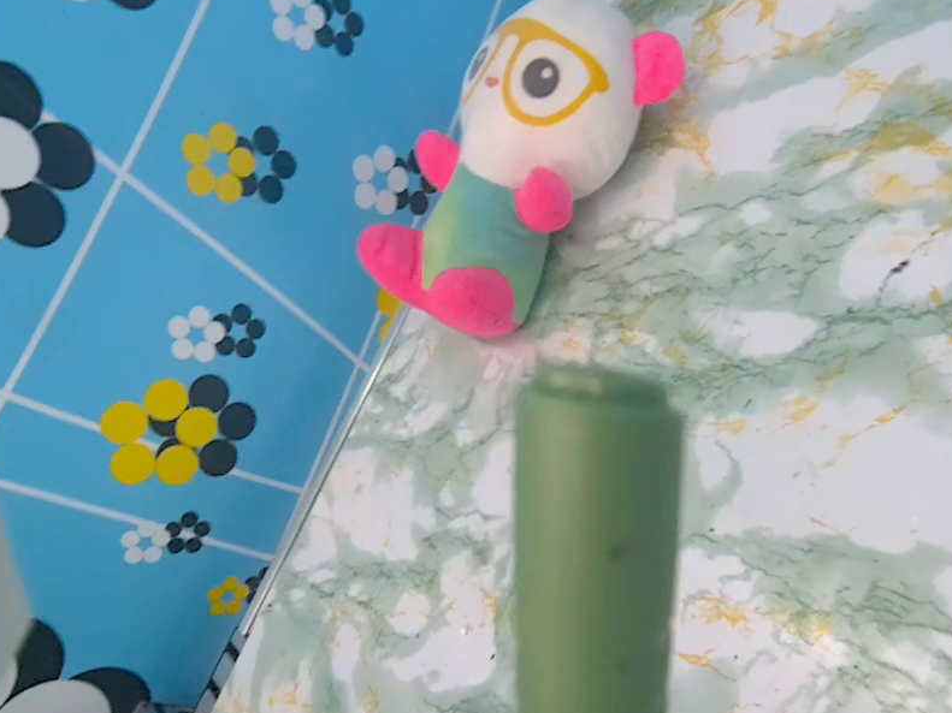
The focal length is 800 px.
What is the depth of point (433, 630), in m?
0.46
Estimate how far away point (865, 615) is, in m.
0.32
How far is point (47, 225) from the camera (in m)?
0.47
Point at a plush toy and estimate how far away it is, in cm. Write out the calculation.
Pixel: (565, 77)
Edge pixels: (420, 307), (617, 9)
Apparent size = √((617 - 420)² + (307 - 9)²) = 357 px
Real size ≈ 18.3 cm
Distance from the camera = focal length · real size / apparent size = 800 · 18.3 / 357 = 41.0 cm
